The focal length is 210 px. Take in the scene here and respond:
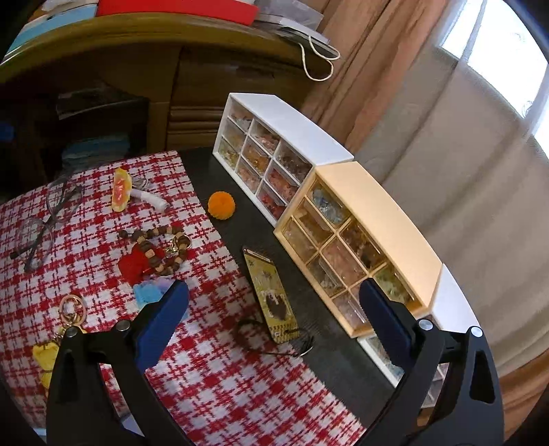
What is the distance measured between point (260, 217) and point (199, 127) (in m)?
0.304

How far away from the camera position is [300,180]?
24.4cm

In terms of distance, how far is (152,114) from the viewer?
13.55 inches

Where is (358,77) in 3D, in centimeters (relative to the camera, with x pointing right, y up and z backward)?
(26.0, 45.2, -50.8)

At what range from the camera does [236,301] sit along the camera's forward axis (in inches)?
8.29

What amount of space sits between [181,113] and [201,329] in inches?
16.59

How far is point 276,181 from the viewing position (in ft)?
0.904

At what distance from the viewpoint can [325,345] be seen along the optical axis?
0.699 ft

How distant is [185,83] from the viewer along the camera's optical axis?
13.01 inches

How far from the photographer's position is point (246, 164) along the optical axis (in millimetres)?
305

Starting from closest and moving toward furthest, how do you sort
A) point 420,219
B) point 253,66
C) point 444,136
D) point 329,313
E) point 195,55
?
point 329,313 → point 195,55 → point 253,66 → point 444,136 → point 420,219

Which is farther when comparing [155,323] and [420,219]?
[420,219]

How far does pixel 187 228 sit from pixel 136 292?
10.9 cm

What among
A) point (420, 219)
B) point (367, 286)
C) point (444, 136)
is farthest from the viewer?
point (420, 219)

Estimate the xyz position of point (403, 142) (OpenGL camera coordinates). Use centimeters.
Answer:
(43.9, 27.2, -59.4)

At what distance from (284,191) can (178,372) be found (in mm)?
239

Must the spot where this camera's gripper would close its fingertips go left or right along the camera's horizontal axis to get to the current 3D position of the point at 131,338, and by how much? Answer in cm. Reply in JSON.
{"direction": "left", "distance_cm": 5.4}

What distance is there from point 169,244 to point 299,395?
21.7cm

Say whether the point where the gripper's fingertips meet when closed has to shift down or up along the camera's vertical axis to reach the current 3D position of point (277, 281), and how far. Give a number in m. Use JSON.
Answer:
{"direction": "down", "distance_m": 0.031}

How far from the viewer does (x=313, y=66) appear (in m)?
0.422

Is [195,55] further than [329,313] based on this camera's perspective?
Yes

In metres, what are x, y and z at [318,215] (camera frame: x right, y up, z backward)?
(0.048, 0.007, -0.232)

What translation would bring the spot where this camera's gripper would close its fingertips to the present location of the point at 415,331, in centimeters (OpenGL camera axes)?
(5.3, -0.6, 7.0)

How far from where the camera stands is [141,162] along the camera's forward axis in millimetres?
270

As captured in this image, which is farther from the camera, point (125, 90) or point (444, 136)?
point (444, 136)

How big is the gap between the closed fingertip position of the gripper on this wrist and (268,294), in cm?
7.5

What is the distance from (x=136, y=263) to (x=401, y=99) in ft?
2.703
